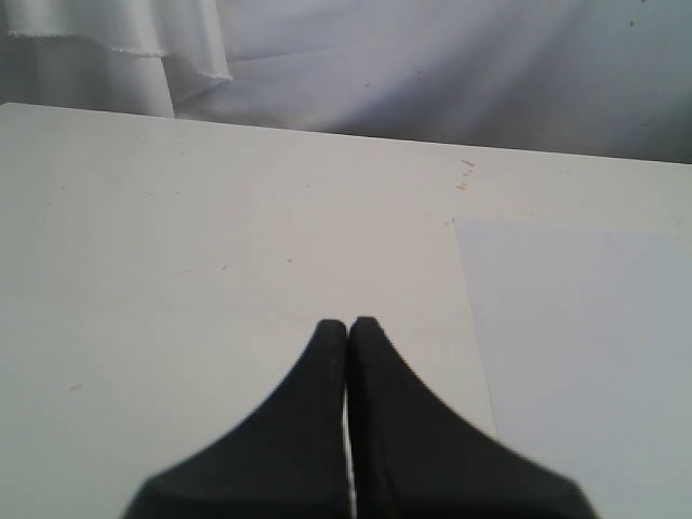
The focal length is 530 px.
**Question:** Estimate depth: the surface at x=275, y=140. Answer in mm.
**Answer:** 687

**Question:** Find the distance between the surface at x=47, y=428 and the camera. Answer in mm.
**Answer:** 316

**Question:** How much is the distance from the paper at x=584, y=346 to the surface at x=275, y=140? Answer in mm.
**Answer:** 442

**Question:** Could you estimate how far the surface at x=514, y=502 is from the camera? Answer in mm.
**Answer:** 52

